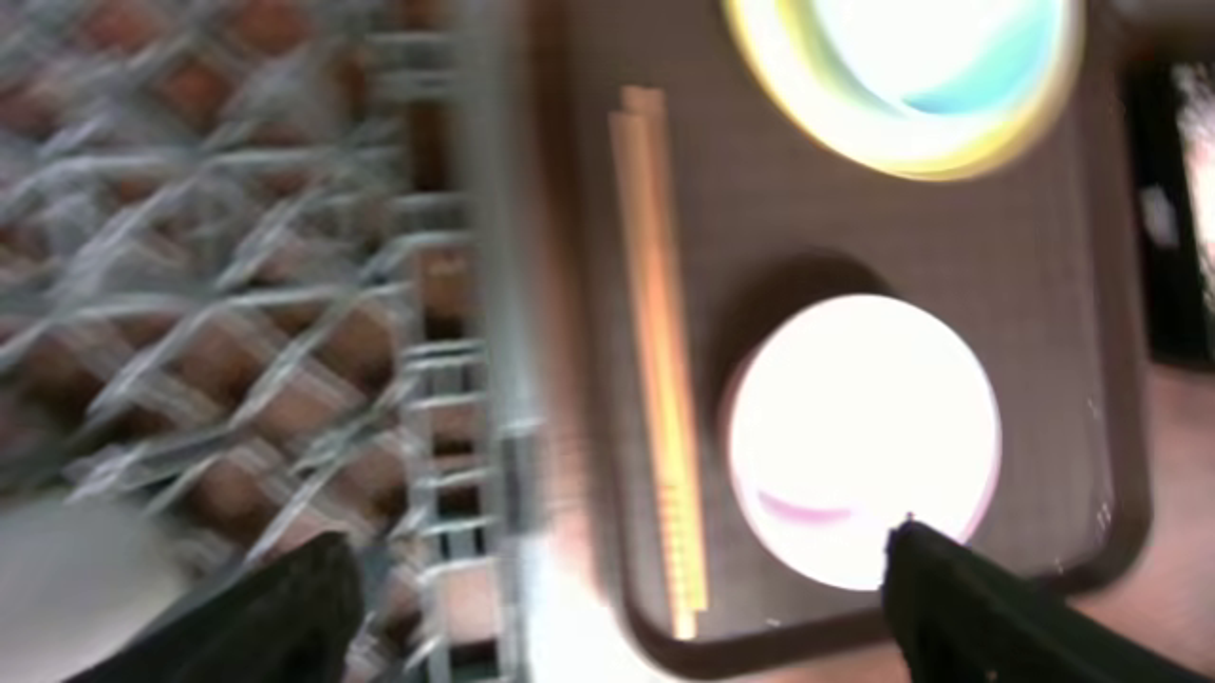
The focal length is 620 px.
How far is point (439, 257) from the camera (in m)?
0.260
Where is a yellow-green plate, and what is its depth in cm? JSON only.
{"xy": [912, 78], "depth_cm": 30.7}
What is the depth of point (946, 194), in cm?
31.5
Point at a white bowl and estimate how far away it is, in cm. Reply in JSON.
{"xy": [864, 437], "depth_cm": 29.6}
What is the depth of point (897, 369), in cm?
28.4
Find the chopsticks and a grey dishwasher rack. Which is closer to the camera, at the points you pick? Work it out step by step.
Chopsticks: at (659, 342), depth ≈ 28.0 cm
Grey dishwasher rack: at (230, 249), depth ≈ 23.9 cm
Depths: 23.9 < 28.0
Closer to the camera: grey dishwasher rack
